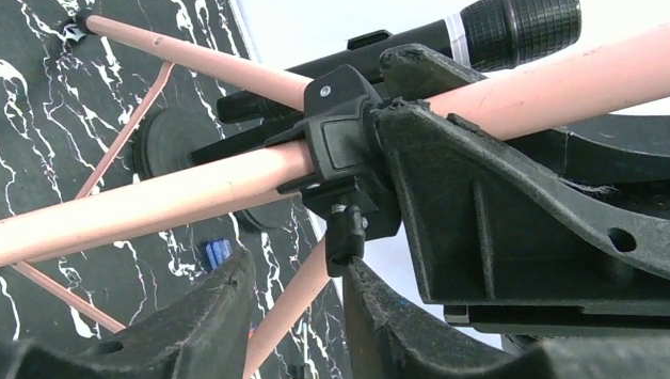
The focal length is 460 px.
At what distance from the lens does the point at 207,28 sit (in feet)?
1.73

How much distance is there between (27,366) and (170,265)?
39.1 cm

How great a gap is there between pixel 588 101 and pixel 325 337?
52.4cm

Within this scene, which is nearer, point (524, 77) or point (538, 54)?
point (524, 77)

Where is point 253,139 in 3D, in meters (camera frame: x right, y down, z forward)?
(-0.070, -0.043, 0.393)

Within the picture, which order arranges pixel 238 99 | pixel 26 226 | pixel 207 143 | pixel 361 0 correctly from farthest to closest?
pixel 361 0 > pixel 207 143 > pixel 238 99 > pixel 26 226

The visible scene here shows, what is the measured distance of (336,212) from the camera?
13.9 cm

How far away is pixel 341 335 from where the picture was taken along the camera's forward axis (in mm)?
632

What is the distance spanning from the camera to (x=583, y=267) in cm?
15.5

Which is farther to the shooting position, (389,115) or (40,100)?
(40,100)

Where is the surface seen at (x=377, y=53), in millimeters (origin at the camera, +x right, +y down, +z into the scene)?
(26, -85, 295)

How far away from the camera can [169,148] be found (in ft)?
1.33

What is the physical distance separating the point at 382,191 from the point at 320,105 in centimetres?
3.8

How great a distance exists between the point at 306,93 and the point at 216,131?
0.35 metres

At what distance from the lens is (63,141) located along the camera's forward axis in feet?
1.10

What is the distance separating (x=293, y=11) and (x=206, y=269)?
36.6 cm

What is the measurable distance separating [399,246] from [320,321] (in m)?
0.16

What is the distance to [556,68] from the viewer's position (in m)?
0.12

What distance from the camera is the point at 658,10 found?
0.48m

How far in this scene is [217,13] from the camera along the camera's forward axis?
1.803 feet

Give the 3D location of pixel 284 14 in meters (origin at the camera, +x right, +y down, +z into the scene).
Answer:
(-0.069, -0.233, 0.621)

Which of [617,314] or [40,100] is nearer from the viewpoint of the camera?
[617,314]

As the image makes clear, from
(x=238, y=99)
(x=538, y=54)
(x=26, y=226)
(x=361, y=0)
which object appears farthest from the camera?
(x=361, y=0)
